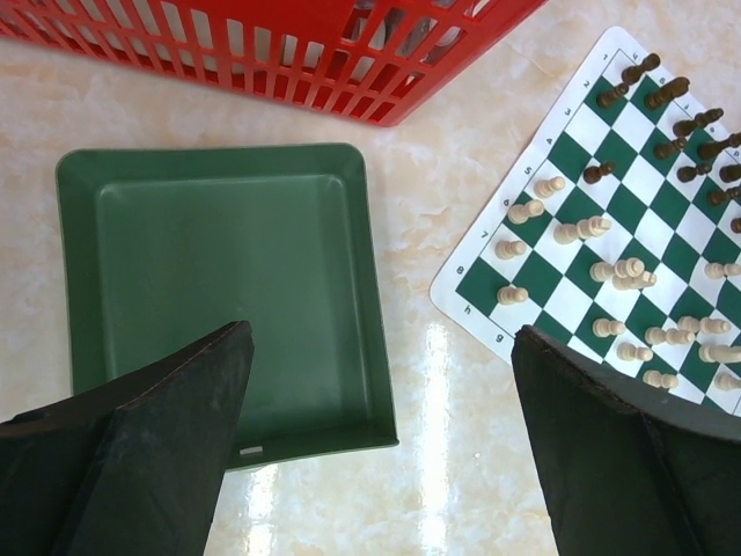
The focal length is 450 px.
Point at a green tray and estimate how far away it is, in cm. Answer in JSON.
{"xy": [189, 242], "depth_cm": 32.4}
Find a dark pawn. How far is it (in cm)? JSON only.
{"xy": [631, 75], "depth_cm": 42.3}
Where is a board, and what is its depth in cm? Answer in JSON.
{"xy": [667, 225], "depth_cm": 42.8}
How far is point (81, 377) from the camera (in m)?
0.259
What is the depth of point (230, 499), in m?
0.317
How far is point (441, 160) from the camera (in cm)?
37.9
